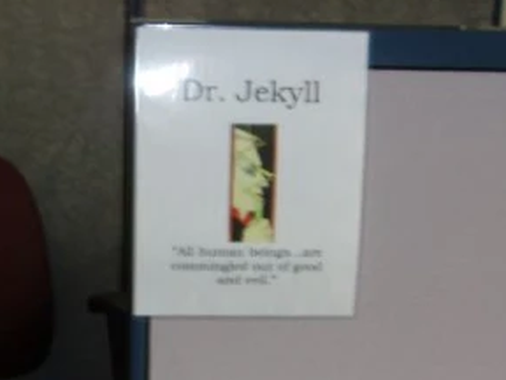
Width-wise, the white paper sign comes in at 0.24 m.
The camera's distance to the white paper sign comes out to 2.08 m.
